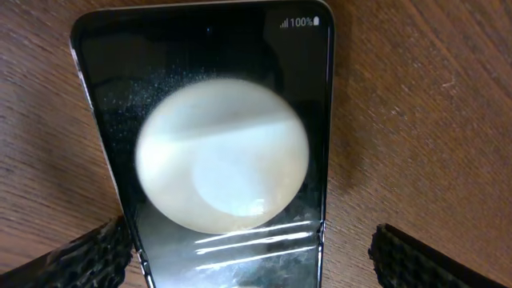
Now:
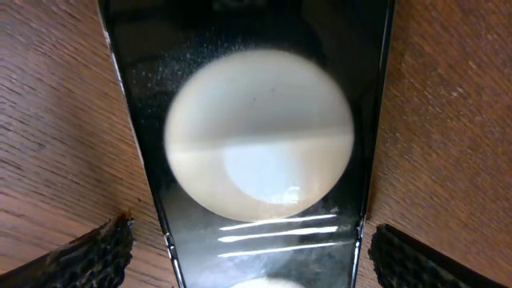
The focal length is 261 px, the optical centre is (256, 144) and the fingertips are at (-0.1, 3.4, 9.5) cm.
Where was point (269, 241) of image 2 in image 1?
[238, 252]
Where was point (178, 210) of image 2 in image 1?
[150, 227]
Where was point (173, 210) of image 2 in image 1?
[145, 228]
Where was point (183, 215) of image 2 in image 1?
[155, 232]
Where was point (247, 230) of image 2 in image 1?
[217, 242]
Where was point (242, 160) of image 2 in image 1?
[209, 177]
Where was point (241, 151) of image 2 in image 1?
[208, 166]
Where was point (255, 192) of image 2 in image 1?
[223, 206]
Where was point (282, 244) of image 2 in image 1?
[251, 253]
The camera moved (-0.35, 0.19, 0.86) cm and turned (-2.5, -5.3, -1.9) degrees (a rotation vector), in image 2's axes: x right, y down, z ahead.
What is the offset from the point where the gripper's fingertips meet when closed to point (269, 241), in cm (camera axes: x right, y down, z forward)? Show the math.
Match in image 1: (238, 252)
Lens distortion: small
Without the rotation = (238, 252) rotated by (2.5, 5.3, 1.9) degrees = (259, 238)
Shift in x = 259 - 269 = -10 px
Pixels from centre = 259 - 256 = 3 px
Depth = (focal length * move right - pixels from centre * move ahead) / shift = (261 * (-0.35) - 3 * 0.86) / (-10) = (-91.35 - 2.58) / (-10) = -93.93 / (-10) = 9.4 cm
Right of the camera = (x - centre x) * depth / focal length = (269 - 256) * 9.4 / 261 = 0.5 cm
Down from the camera = (y - centre y) * depth / focal length = (241 - 144) * 9.4 / 261 = 3.5 cm
From the fingertips = (right, down, depth) - fingertips = (0.5, 3.5, 9.4) - (-0.1, 3.4, 9.5) = (0.6, 0.1, -0.1) cm
Between the fingers? yes
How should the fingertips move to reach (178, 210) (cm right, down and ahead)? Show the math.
Match in image 1: (150, 227)
Lens distortion: small
Without the rotation = (150, 227) rotated by (2.5, 5.3, 1.9) degrees = (176, 209)
Shift in x = 176 - 178 = -2 px, too small to triangulate
Estimated depth ~ 8.7 cm
Right of the camera = (x - centre x) * depth / focal length = (178 - 256) * 8.7 / 261 = -2.6 cm
Down from the camera = (y - centre y) * depth / focal length = (210 - 144) * 8.7 / 261 = 2.2 cm
From the fingertips = (right, down, depth) - fingertips = (-2.6, 2.2, 8.7) - (-0.1, 3.4, 9.5) = (-2.5, -1.2, -0.8) cm
Between the fingers? maybe
